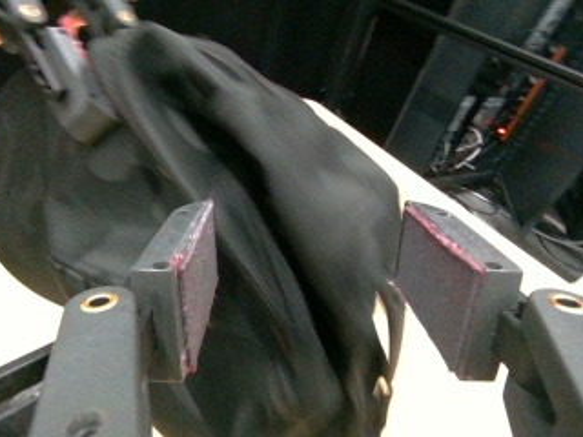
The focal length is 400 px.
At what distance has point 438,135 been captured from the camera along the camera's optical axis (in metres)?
1.564

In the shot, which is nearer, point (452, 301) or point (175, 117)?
point (452, 301)

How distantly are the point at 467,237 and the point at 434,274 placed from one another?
1.1cm

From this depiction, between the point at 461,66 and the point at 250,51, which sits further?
the point at 461,66

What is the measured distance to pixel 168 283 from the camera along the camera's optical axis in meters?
0.069

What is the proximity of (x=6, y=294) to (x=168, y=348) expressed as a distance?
300mm

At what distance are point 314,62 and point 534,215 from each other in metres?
1.080

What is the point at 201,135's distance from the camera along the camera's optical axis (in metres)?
0.143

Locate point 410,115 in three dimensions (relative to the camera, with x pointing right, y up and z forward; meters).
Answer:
(0.459, 0.398, 1.546)

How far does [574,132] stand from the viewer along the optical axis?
1.510 metres

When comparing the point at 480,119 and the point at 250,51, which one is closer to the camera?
the point at 250,51

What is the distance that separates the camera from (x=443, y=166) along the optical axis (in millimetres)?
1831

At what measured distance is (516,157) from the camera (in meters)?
1.804

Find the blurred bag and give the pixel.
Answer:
(274,192)

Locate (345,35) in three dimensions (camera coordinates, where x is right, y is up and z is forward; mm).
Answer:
(182, 623, 1350)

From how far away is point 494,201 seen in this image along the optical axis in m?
1.903

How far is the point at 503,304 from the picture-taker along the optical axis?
0.244 ft

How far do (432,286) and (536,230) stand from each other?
1968 millimetres
